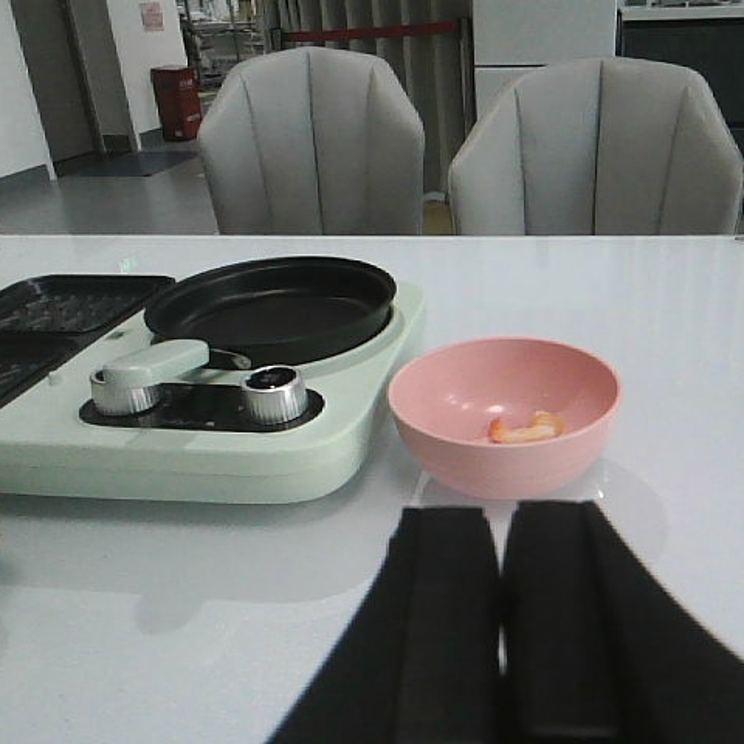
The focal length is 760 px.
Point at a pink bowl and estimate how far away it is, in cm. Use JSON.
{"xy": [509, 405], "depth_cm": 48.3}
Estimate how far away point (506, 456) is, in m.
0.375
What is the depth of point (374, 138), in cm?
171.2
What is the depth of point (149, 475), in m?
0.392
